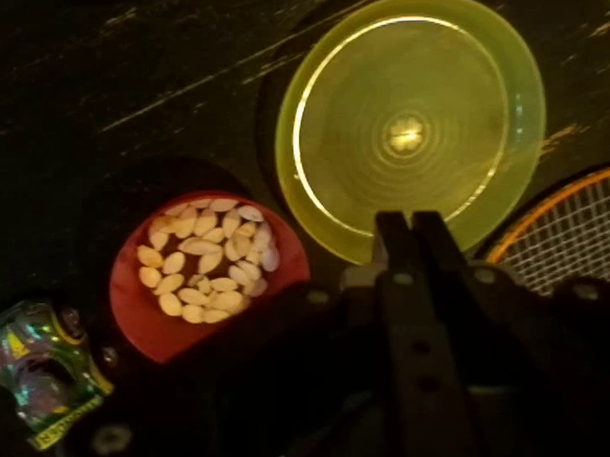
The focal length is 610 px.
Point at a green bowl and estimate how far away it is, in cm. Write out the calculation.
Position in the image: (413, 116)
Endpoints: (276, 143), (544, 106)
Span in pixels = √((544 - 276)² + (143 - 106)²) = 271 px
Actual span ≈ 18.7 cm
Depth = focal length · actual span / span in pixels = 610 · 18.7 / 271 = 42.1 cm
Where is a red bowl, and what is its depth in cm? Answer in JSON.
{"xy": [160, 334], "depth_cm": 38.7}
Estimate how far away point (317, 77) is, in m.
0.39
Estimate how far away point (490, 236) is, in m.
0.46
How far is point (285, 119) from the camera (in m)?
0.39
